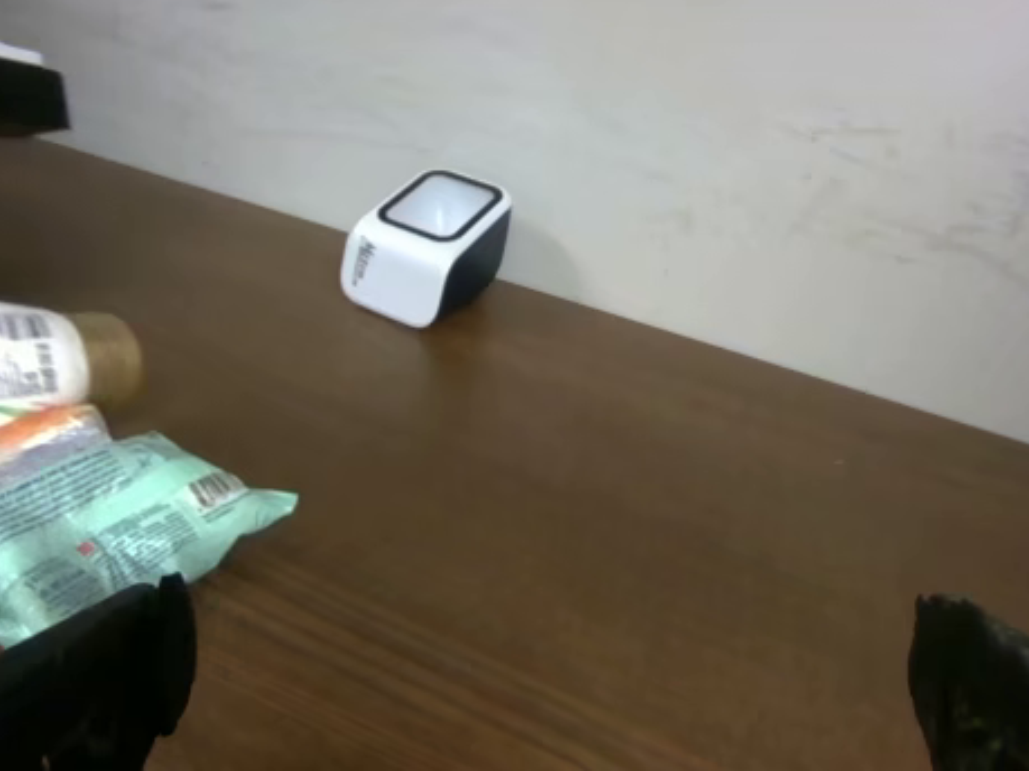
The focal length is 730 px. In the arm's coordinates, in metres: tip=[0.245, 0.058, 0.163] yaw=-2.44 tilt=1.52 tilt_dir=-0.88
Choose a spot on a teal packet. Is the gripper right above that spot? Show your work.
Teal packet: pixel (131, 514)
Going straight down, the gripper lands: below the picture
Error right in the picture: about -0.136 m
Error up in the picture: about 0.149 m
Picture right, in the arm's axes = (cos(yaw), sin(yaw)) = (cos(-2.44), sin(-2.44)) = (-0.764, -0.645)
Picture up, in the arm's axes = (-sin(yaw), cos(yaw)) = (0.645, -0.764)
Move = error right * picture right + error up * picture up = -0.136 * (-0.764, -0.645) + 0.149 * (0.645, -0.764) = (0.200, -0.026) m
Goal = tip + move = (0.245, 0.058) + (0.200, -0.026) = (0.445, 0.032) m
Distance to move = sqrt(0.200^2 + (-0.026)^2) = 0.202 m
Lined up (within 0.02 m)? 0.202 >= 0.02, so no
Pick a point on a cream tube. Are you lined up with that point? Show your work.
Cream tube: pixel (45, 359)
Going straight down, the gripper lands: below the picture
Error right in the picture: about -0.204 m
Error up in the picture: about 0.213 m
Picture right, in the arm's axes = (cos(yaw), sin(yaw)) = (cos(-2.44), sin(-2.44)) = (-0.764, -0.645)
Picture up, in the arm's axes = (-sin(yaw), cos(yaw)) = (0.645, -0.764)
Move = error right * picture right + error up * picture up = -0.204 * (-0.764, -0.645) + 0.213 * (0.645, -0.764) = (0.293, -0.031) m
Goal = tip + move = (0.245, 0.058) + (0.293, -0.031) = (0.538, 0.027) m
Distance to move = sqrt(0.293^2 + (-0.031)^2) = 0.295 m
Lined up (within 0.02 m)? 0.295 >= 0.02, so no
